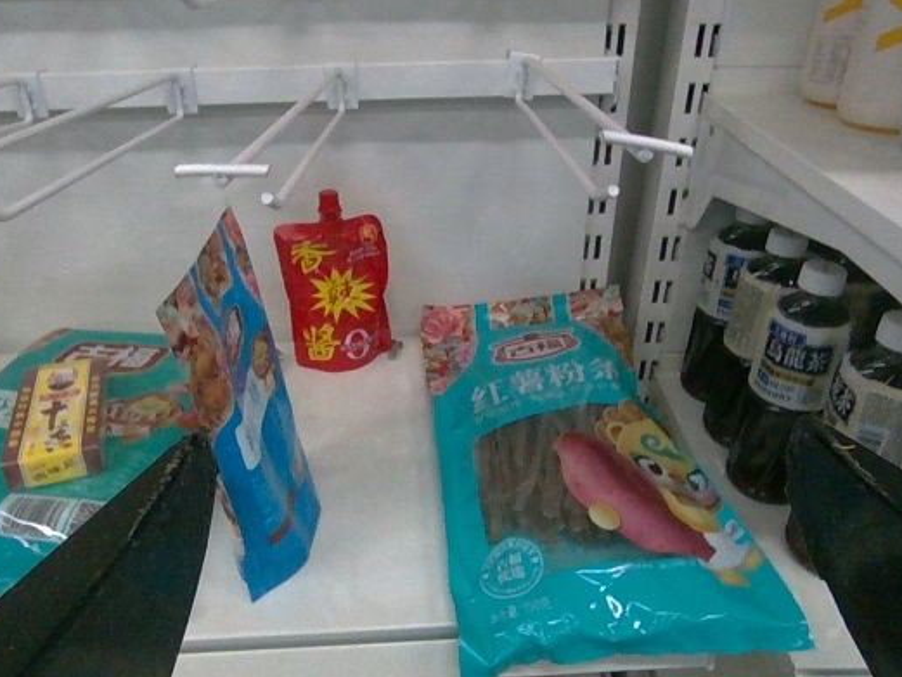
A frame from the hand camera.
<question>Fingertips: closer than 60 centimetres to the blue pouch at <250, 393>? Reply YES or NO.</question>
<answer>YES</answer>
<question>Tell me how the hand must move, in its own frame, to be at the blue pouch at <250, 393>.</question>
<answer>Measured from the fingertips in the gripper frame, the blue pouch at <250, 393> lies 11.8 centimetres to the left, 19.3 centimetres down and 26.6 centimetres forward.</answer>
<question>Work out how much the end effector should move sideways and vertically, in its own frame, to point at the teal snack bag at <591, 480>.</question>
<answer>It's 10.0 centimetres to the right and 27.0 centimetres down in the gripper's frame.</answer>
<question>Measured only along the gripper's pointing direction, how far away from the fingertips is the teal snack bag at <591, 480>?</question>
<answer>Something like 26.9 centimetres.</answer>
